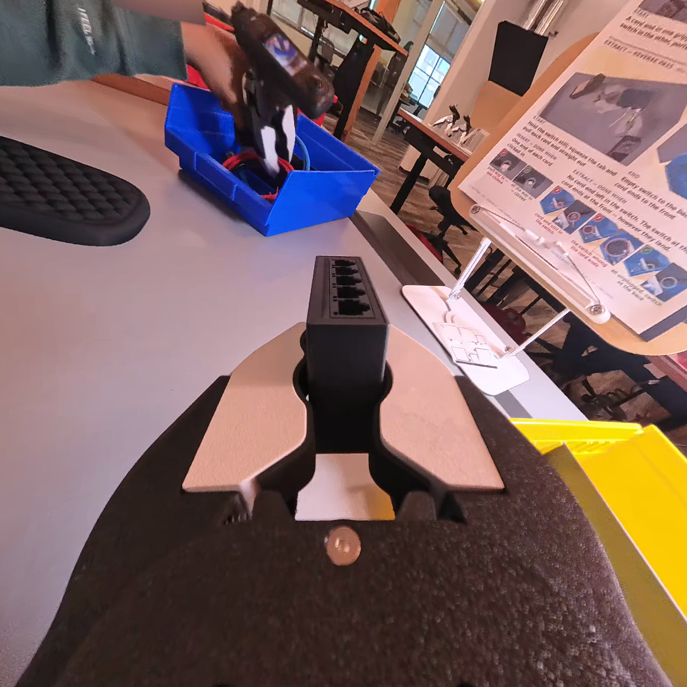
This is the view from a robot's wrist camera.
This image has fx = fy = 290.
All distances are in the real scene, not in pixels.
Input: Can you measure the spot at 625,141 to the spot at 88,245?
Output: 57 cm
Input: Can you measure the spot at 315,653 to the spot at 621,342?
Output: 41 cm
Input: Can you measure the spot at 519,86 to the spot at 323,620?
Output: 230 cm
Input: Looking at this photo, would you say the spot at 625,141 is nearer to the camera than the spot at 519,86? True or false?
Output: true
